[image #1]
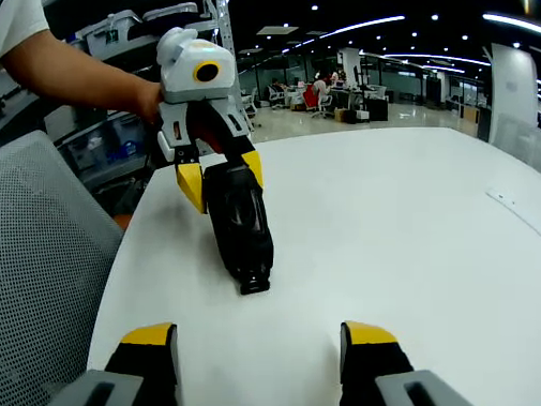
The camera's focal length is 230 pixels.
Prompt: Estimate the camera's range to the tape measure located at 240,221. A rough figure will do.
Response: 166 mm

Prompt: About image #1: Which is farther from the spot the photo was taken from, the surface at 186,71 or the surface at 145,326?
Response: The surface at 186,71

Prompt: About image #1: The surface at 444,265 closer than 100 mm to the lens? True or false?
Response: False

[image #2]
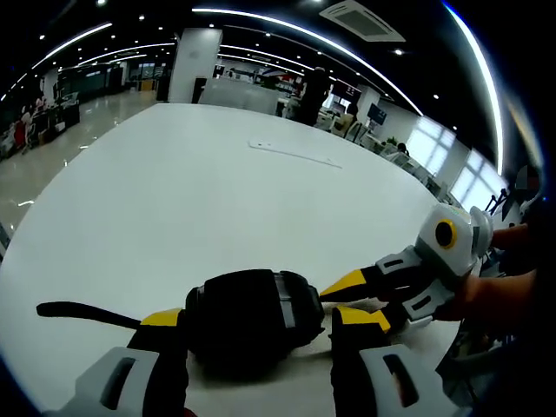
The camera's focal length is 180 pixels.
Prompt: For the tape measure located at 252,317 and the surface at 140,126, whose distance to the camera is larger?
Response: The surface at 140,126

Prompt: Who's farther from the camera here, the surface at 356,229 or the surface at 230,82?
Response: The surface at 230,82

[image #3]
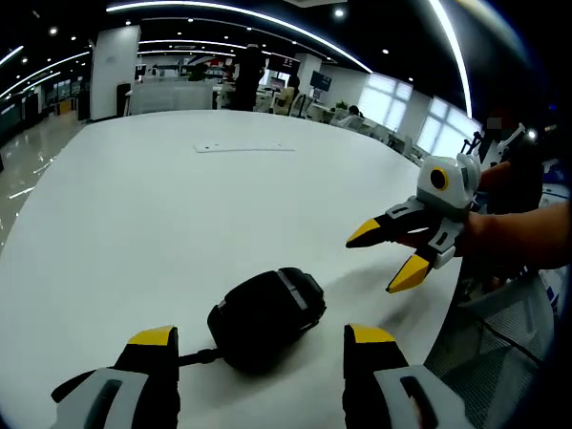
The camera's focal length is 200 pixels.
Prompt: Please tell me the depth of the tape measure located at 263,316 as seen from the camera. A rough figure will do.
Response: 106 mm

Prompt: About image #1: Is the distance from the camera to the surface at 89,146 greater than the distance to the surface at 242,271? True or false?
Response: True

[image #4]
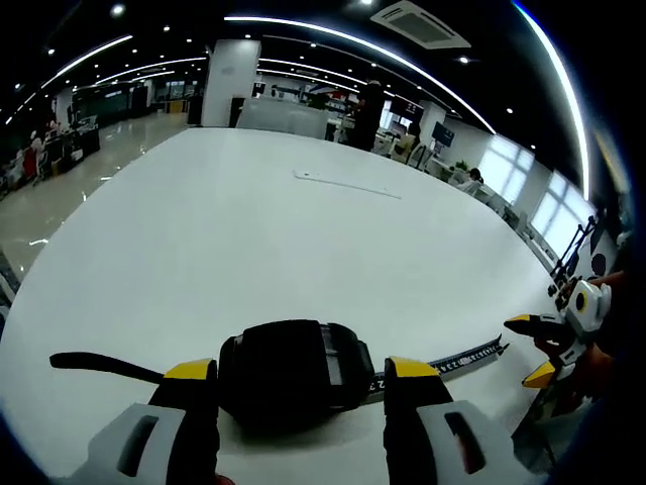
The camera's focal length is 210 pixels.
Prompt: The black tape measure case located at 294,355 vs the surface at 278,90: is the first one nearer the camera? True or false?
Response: True

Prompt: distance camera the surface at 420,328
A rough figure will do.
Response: 209 mm

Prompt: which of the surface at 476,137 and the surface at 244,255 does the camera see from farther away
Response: The surface at 476,137

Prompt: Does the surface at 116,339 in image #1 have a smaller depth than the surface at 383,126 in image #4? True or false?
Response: True

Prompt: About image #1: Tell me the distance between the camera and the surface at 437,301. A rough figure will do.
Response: 133 mm

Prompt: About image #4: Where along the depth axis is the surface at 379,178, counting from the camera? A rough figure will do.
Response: 620 mm

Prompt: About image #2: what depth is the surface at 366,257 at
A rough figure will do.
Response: 251 mm

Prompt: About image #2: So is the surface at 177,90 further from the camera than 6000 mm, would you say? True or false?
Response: False

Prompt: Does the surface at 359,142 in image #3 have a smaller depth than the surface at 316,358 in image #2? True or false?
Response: False

